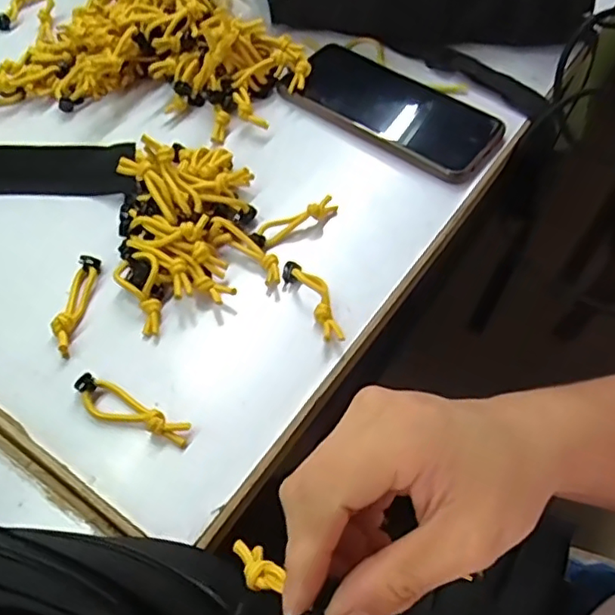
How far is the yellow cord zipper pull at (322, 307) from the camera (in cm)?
33.6
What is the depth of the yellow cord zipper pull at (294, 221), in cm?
36.5
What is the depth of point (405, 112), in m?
0.427
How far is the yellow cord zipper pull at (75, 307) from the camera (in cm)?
32.5
